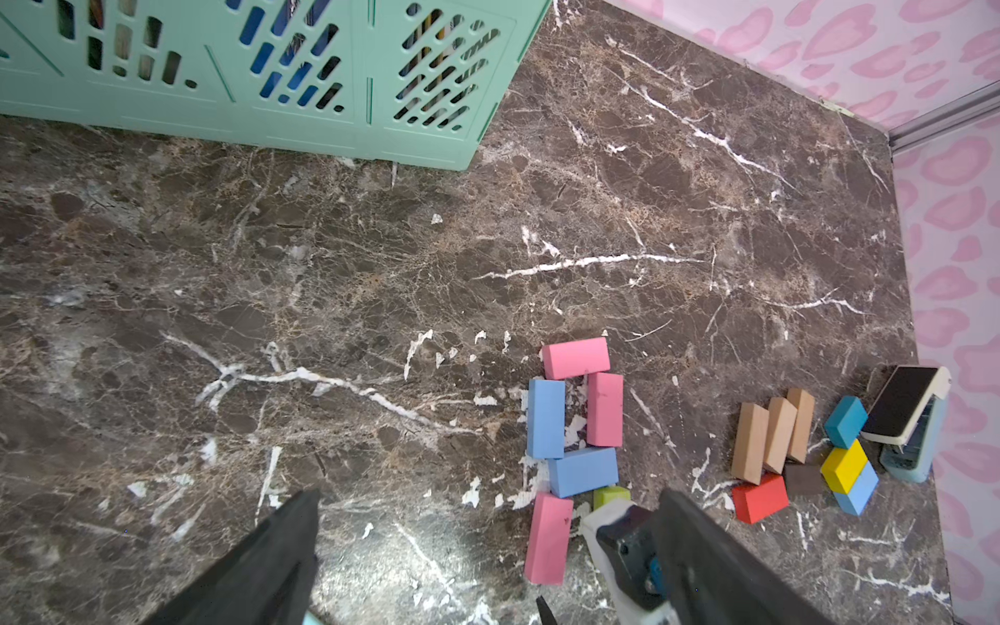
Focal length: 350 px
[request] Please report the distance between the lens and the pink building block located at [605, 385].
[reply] roughly 12.5 inches
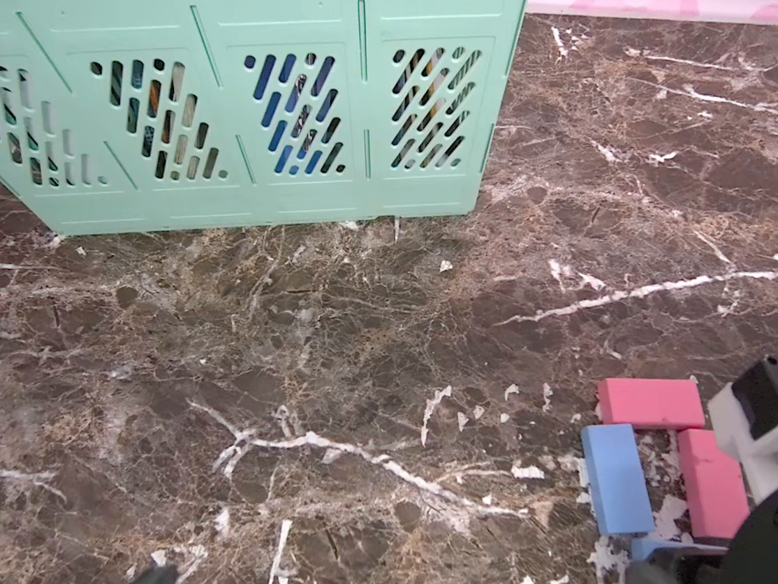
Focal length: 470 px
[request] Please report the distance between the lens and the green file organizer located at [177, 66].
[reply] roughly 9.9 inches
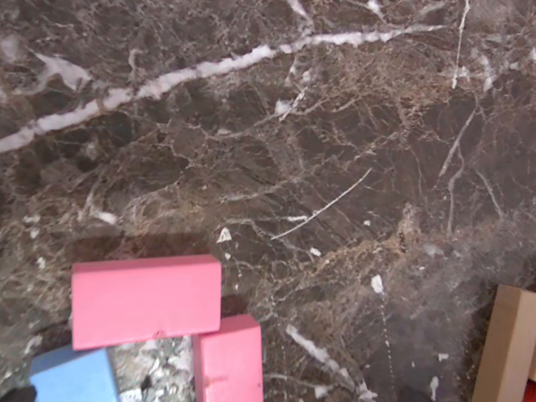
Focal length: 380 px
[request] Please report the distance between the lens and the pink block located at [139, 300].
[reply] roughly 5.9 inches
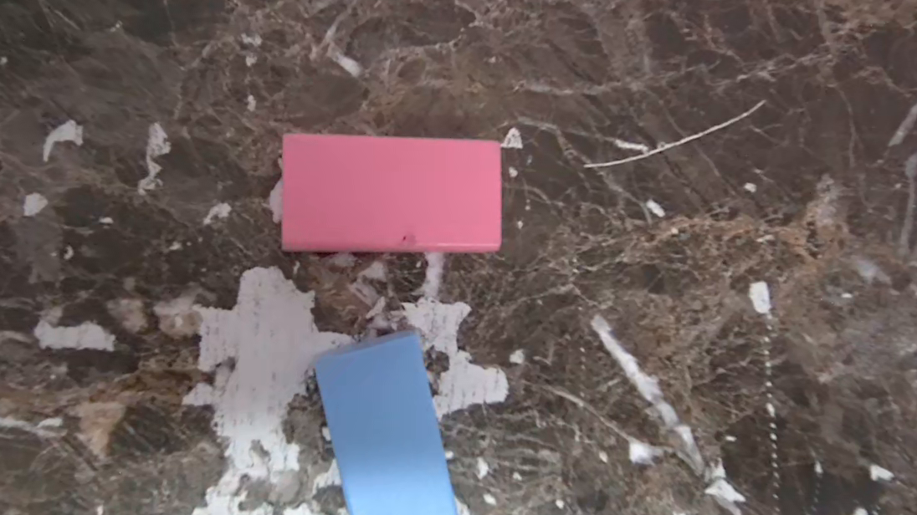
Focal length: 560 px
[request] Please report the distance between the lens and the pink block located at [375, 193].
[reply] roughly 5.9 inches
